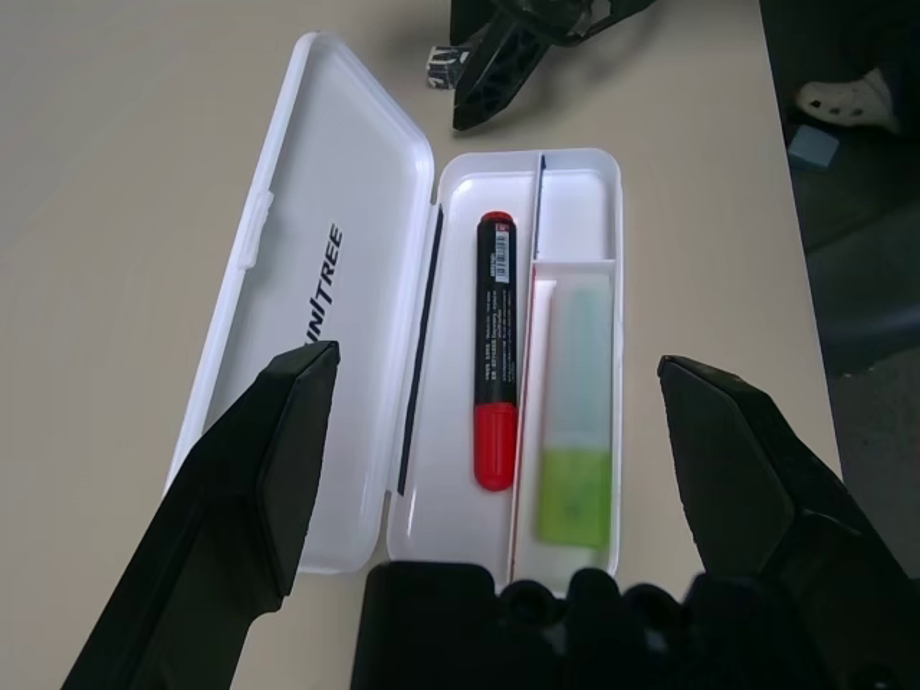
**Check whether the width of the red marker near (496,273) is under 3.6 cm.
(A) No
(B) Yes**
(B)

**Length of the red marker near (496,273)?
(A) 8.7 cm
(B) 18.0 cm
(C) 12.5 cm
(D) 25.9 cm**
(C)

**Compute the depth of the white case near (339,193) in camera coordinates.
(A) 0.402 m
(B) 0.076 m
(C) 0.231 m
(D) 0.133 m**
(C)

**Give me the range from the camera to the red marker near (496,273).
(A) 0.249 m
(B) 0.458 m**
(A)

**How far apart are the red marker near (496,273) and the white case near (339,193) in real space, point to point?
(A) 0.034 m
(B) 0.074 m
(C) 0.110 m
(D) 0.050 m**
(B)

